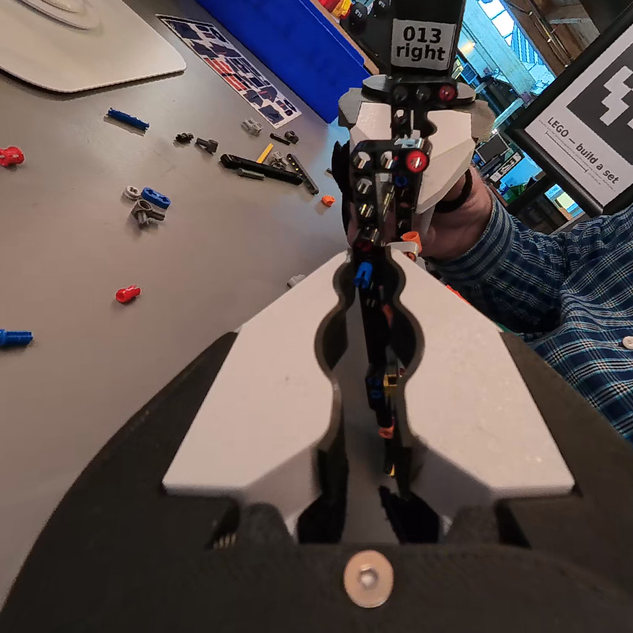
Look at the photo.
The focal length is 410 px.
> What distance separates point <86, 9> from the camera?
Point <86, 9> sits about 12.7 inches away.
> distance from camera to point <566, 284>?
About 14.8 inches.
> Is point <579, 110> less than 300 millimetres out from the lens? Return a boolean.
false
